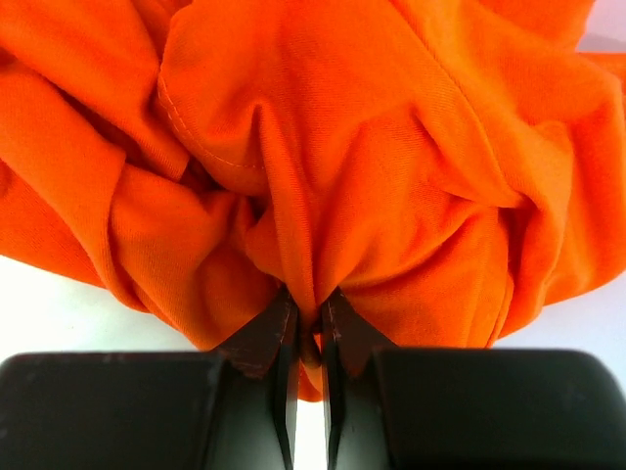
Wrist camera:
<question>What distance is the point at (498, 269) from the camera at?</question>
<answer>14.1 centimeters</answer>
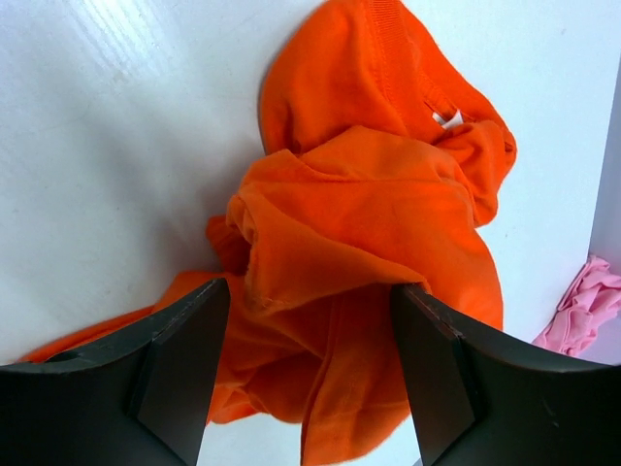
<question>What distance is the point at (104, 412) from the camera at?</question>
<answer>6.1 centimeters</answer>
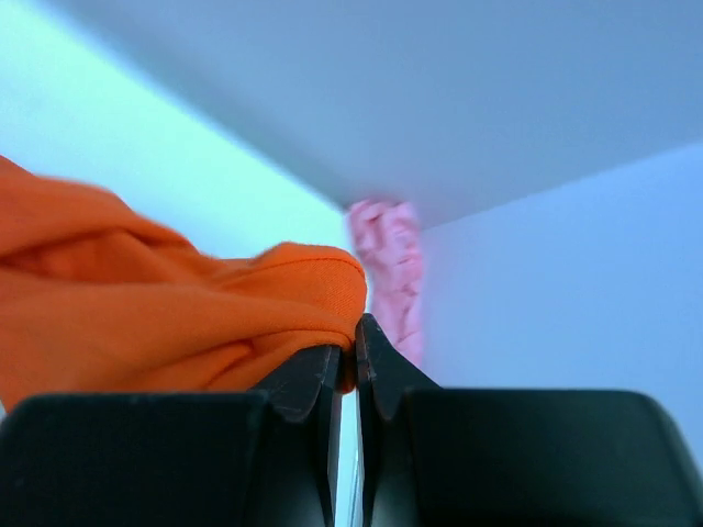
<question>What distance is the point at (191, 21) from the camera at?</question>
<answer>40.1 centimeters</answer>
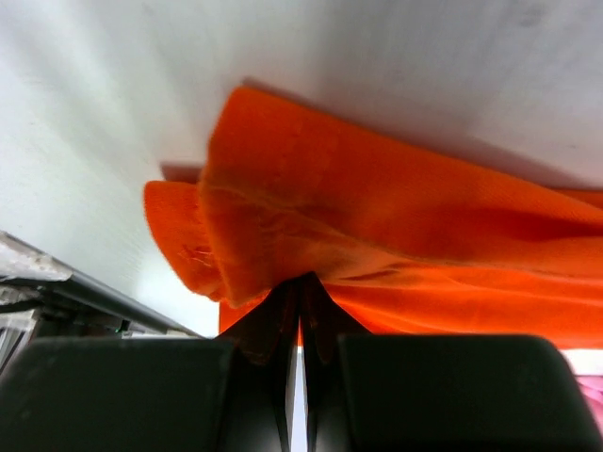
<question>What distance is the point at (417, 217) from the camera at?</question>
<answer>7.9 centimeters</answer>
